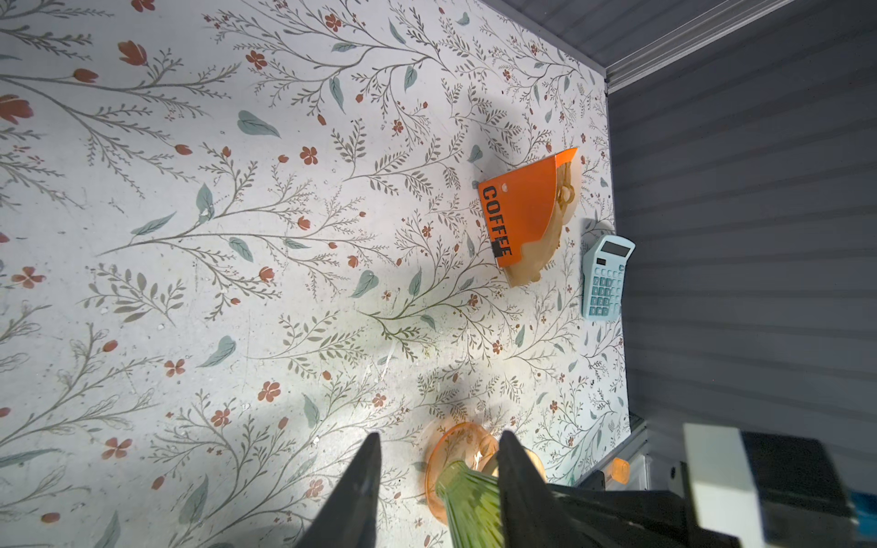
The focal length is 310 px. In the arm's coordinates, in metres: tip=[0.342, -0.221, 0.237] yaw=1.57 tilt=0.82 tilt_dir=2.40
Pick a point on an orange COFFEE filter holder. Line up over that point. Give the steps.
Orange COFFEE filter holder: pixel (522, 213)
Where the gripper would land: (288, 358)
Error right in the picture ≈ 0.240 m
Error up in the picture ≈ 0.147 m
Picture right, in the arm's axes = (cos(yaw), sin(yaw)) = (cos(1.57), sin(1.57)) = (0.001, 1.000)
Picture up, in the arm's axes = (-sin(yaw), cos(yaw)) = (-1.000, 0.001)
Move = error right × picture right + error up × picture up = 0.240 × (0.001, 1.000) + 0.147 × (-1.000, 0.001) = (-0.147, 0.240) m
Goal = tip + move = (0.342, -0.221) + (-0.147, 0.240) = (0.195, 0.019) m
Distance to move = √((-0.147)² + 0.240²) = 0.281 m
Lined up before moving (within 0.02 m)? 0.281 ≥ 0.02, so no
